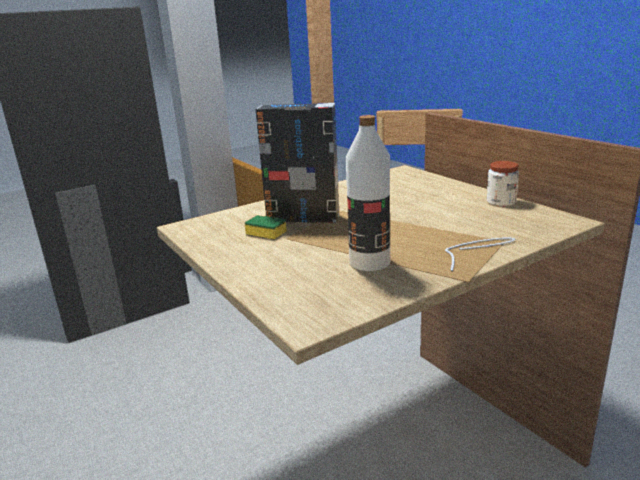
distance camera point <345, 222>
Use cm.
139

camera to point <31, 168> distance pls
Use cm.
218

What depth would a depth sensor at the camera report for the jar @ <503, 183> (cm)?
141

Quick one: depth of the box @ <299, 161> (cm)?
135

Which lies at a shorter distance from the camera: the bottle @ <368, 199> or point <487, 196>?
bottle @ <368, 199>

